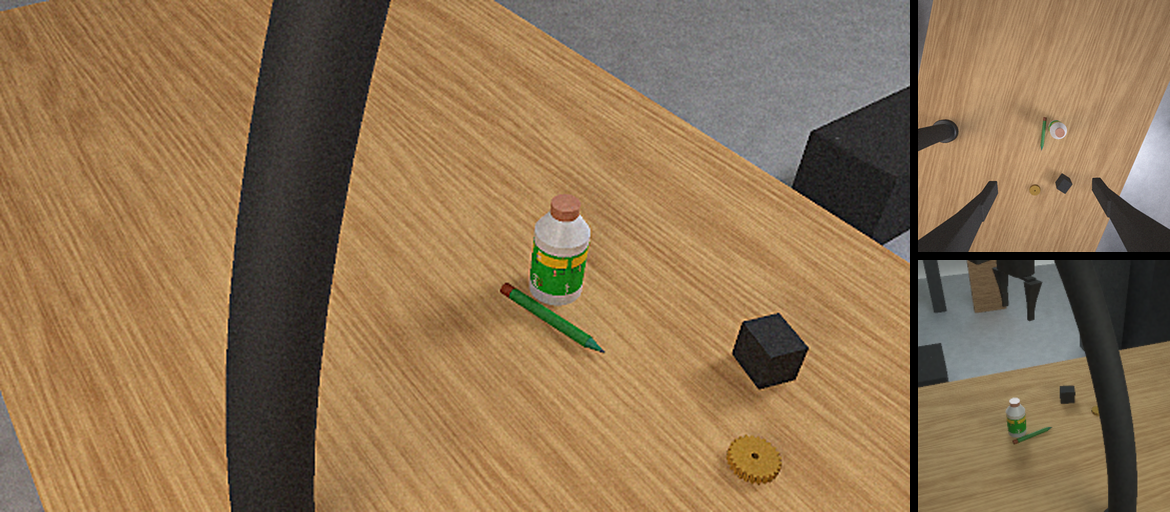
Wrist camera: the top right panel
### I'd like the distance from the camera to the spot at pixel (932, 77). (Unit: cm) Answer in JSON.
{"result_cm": 51}

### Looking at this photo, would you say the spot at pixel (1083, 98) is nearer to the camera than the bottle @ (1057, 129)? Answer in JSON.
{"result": false}

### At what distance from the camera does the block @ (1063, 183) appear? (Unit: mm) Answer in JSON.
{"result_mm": 539}

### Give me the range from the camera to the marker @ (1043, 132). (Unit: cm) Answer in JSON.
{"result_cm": 54}

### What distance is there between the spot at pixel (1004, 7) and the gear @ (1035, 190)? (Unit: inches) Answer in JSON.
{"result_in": 28}

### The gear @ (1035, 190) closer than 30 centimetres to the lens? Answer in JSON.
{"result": false}

